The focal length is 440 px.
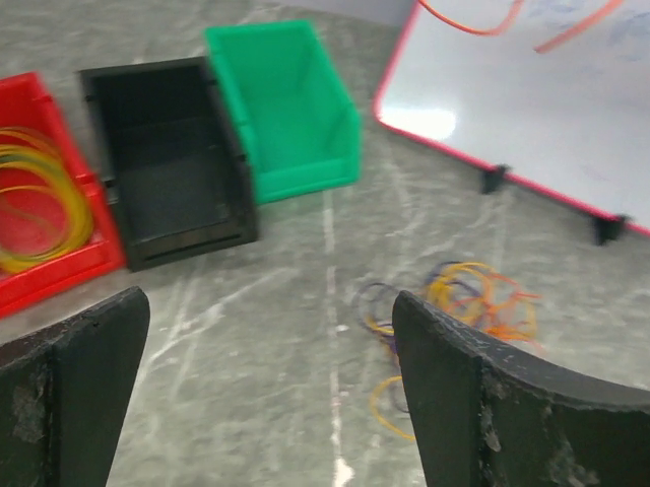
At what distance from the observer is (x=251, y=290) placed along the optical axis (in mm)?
412

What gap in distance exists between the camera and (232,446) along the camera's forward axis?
351mm

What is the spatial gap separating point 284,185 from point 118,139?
0.598 ft

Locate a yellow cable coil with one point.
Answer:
(20, 198)

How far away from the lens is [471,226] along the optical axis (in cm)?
51.9

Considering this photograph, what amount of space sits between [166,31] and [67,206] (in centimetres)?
26.5

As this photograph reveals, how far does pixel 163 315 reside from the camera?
1.243ft

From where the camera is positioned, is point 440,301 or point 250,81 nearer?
point 440,301

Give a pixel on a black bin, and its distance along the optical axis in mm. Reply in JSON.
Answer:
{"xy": [168, 157], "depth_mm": 444}

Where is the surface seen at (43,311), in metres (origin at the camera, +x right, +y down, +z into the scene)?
(-0.240, 0.058, 0.351)

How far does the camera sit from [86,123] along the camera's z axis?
0.438m

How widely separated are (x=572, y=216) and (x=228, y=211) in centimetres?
42.7

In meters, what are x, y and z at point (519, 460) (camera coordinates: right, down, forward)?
(0.031, 0.035, 0.072)

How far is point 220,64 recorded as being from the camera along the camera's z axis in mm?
419

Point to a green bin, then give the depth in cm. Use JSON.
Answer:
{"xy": [285, 107], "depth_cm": 51.5}

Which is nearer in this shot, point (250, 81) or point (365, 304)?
point (365, 304)

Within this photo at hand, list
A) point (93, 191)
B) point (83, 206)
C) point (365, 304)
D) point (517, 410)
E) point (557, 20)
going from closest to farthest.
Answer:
1. point (517, 410)
2. point (93, 191)
3. point (83, 206)
4. point (365, 304)
5. point (557, 20)

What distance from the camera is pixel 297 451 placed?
0.364 m

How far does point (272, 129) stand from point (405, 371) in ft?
1.336

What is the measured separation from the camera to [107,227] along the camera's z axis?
33.9 centimetres
